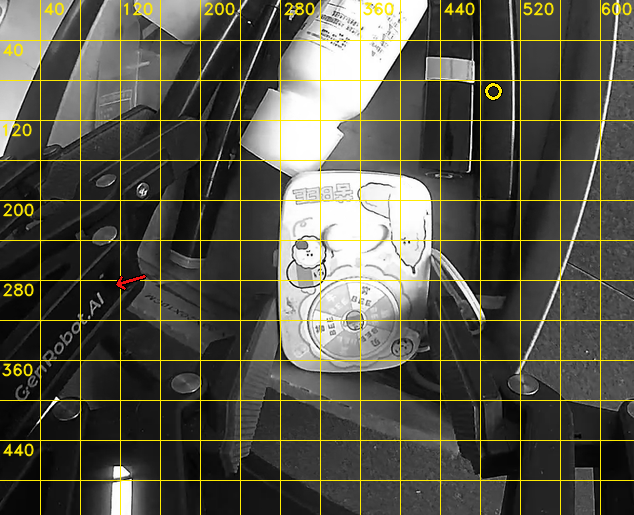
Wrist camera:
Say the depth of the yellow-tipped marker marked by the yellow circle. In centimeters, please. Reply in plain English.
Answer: Roughly 11.3 cm.
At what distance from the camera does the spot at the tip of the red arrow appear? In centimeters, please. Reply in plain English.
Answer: 9.2 cm or so.
